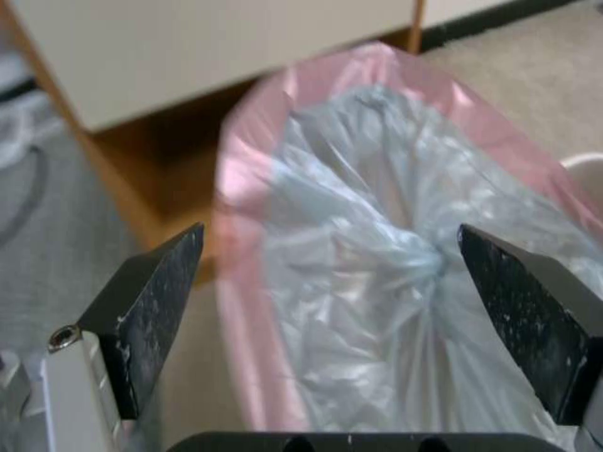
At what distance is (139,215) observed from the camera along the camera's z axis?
379 mm

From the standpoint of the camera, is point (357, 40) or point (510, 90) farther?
point (510, 90)

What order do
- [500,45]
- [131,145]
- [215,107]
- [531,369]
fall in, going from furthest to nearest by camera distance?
[500,45] > [215,107] > [131,145] > [531,369]

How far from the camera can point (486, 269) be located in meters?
0.107

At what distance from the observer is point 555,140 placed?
67.1 cm

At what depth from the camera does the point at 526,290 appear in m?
0.089

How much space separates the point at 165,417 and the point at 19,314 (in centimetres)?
34.1

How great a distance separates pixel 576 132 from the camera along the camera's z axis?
680 mm

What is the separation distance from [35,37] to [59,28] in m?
0.019

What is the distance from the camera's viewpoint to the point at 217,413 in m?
0.446

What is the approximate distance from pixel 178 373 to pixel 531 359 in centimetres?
48.7

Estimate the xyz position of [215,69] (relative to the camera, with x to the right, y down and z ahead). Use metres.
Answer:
(-0.087, -0.116, 0.306)

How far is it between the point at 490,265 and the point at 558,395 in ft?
0.116

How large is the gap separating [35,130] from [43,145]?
0.189 ft

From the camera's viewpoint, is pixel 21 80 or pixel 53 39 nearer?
pixel 53 39

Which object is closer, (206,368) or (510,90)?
(206,368)

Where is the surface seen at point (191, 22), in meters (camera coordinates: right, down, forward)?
(-0.099, -0.136, 0.274)

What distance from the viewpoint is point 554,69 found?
2.587ft

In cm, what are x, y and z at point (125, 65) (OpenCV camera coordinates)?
(-16.0, -10.8, 27.7)

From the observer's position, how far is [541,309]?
8.3cm

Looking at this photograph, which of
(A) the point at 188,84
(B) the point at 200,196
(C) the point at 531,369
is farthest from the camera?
(B) the point at 200,196

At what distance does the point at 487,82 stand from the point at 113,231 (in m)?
0.915

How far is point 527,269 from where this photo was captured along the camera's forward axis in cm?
8.9
